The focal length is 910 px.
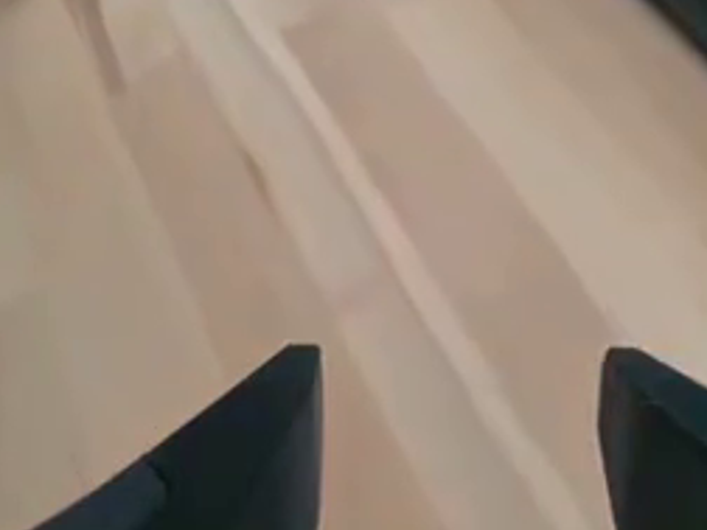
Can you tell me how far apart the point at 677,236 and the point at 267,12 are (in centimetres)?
24.1

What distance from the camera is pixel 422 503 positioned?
333mm

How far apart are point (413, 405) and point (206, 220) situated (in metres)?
0.137

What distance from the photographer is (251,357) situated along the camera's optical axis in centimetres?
38.2

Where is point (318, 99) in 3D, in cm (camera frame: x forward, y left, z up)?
(43.5, 1.6, 7.9)

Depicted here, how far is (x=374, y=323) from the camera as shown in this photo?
1.220 ft

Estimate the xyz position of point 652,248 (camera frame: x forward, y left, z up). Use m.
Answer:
(0.352, -0.116, 0.007)

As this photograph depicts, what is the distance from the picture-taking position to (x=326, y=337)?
37.6 centimetres

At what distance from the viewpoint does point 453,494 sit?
33.1 centimetres

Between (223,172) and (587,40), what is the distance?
0.584 feet

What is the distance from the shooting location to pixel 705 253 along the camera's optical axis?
34.4 centimetres

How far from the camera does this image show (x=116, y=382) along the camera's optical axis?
396 mm

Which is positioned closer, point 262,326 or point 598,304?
point 598,304

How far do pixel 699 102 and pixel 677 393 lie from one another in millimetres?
314

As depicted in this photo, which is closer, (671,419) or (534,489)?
(671,419)

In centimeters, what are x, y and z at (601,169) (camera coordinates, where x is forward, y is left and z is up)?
(37.3, -10.3, 3.9)

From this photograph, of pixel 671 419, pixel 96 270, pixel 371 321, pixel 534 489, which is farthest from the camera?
pixel 96 270

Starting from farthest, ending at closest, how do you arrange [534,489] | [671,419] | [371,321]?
1. [371,321]
2. [534,489]
3. [671,419]

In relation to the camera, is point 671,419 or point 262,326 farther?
point 262,326

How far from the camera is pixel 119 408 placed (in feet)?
1.278

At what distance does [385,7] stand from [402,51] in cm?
3.2

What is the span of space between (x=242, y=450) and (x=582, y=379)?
276 mm

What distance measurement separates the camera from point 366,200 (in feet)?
1.315
